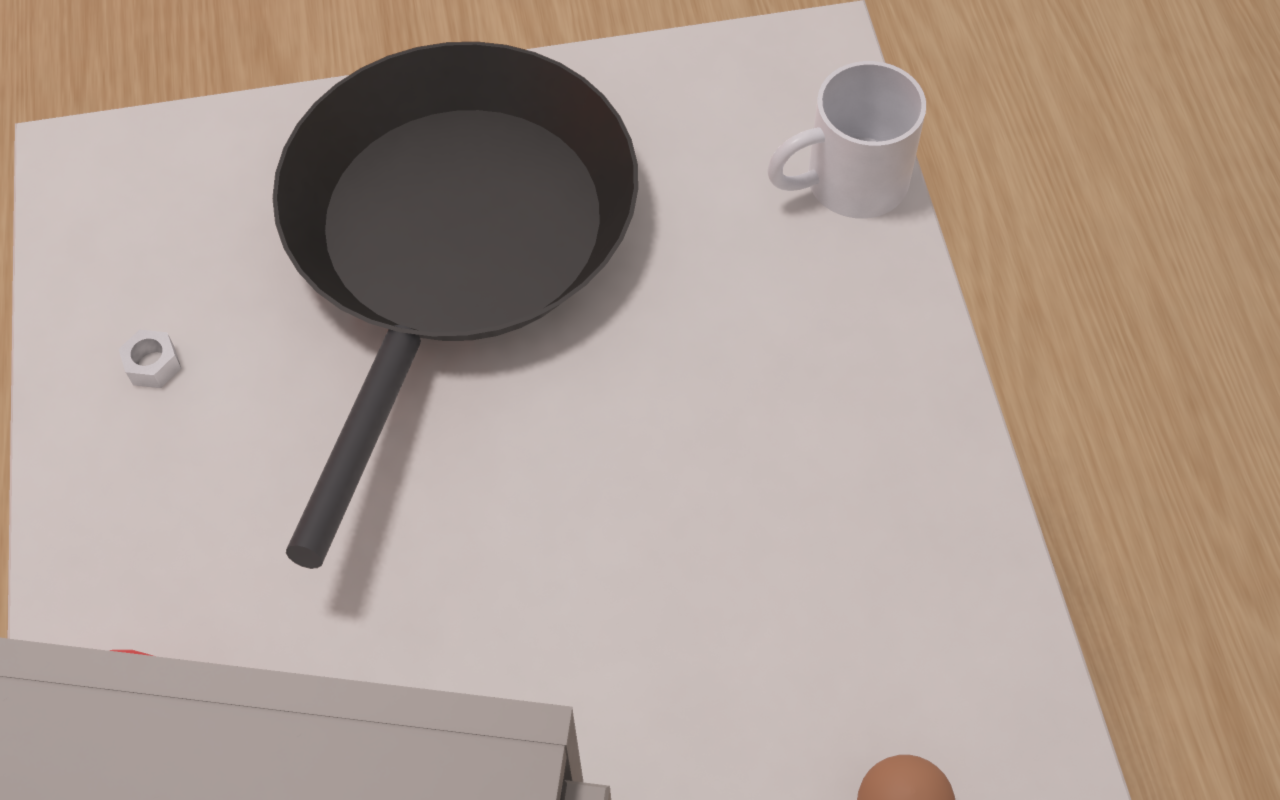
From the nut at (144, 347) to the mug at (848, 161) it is 47 centimetres.
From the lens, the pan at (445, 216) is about 109 centimetres away.
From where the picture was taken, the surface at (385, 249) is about 107 centimetres away.
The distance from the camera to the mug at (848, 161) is 104 centimetres.
